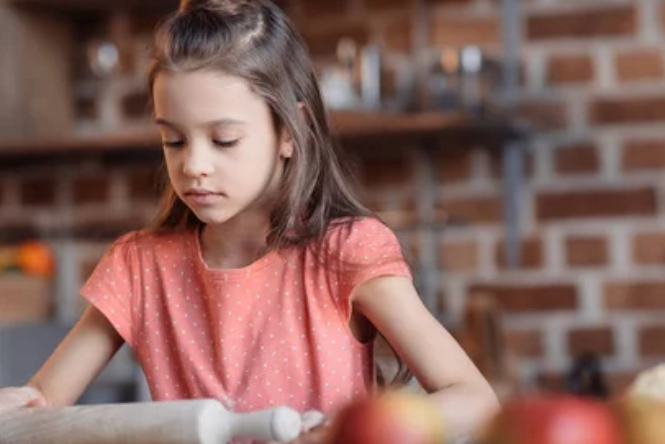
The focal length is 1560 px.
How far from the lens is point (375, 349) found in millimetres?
1678

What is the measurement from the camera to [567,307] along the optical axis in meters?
2.88

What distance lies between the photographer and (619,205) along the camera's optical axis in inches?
113

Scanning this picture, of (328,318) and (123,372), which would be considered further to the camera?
(123,372)

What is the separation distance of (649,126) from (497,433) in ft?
7.05

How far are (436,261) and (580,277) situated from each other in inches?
10.6

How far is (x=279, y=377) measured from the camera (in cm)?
161

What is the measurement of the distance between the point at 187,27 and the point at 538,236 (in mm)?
1454

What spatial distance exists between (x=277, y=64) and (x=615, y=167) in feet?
4.53

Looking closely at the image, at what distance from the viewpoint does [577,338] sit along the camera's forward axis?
9.43ft

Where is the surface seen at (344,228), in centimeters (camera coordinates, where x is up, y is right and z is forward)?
(-1, 1, 160)

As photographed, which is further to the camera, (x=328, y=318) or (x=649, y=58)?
(x=649, y=58)

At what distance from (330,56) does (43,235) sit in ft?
2.43

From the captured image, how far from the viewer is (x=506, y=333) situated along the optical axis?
2.91 m

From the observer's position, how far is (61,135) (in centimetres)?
323

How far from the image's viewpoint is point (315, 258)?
5.31ft

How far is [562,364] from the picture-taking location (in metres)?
2.88

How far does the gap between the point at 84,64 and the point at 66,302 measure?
50cm

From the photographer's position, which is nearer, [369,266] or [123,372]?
[369,266]

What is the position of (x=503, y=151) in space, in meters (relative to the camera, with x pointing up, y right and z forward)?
(0.13, 0.32, 2.91)

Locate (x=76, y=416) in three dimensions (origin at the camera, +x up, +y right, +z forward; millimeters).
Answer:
(-136, -179, 1083)
